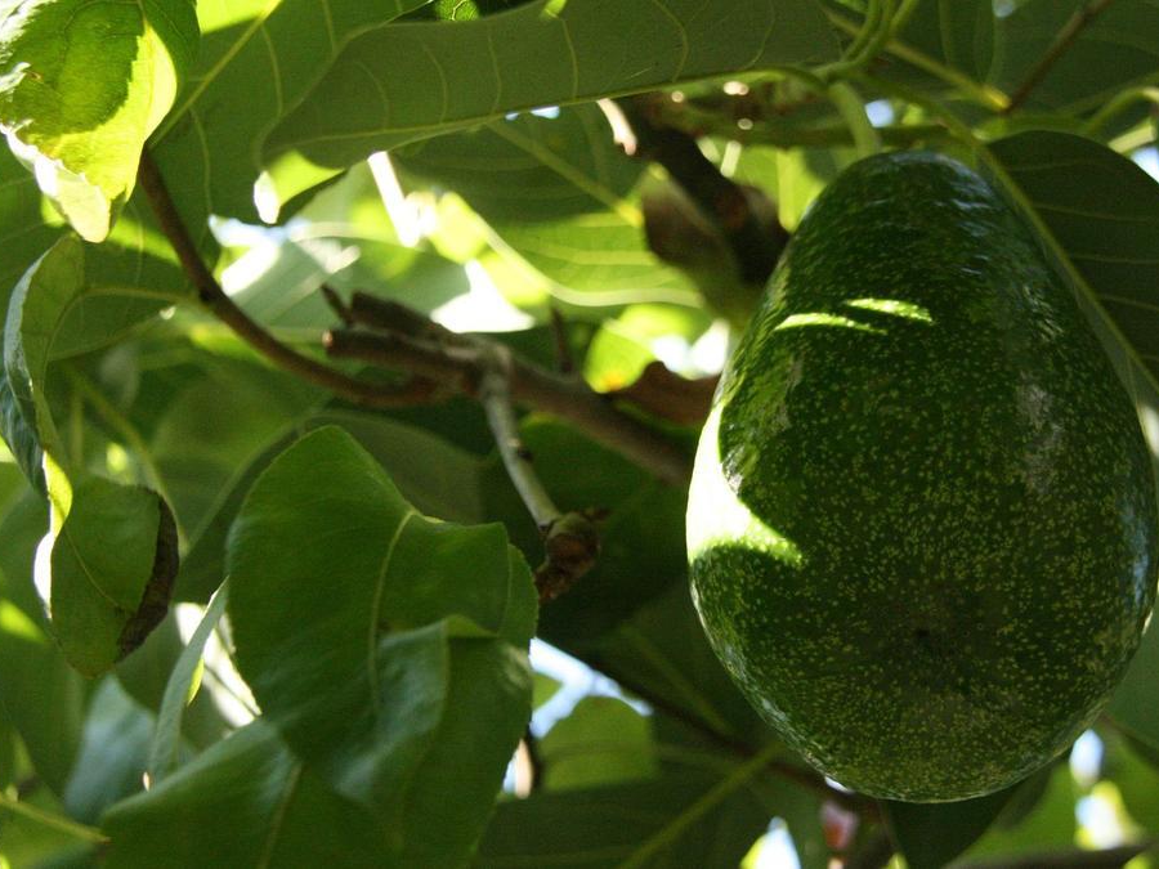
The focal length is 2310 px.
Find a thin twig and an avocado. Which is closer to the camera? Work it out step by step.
Thin twig: at (523, 389), depth ≈ 50.1 cm
Avocado: at (920, 495), depth ≈ 37.2 cm
Compare the depths: 37.2 < 50.1
Closer: avocado
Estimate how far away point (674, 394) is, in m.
0.517
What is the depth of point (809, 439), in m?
0.384
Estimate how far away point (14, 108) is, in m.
0.362
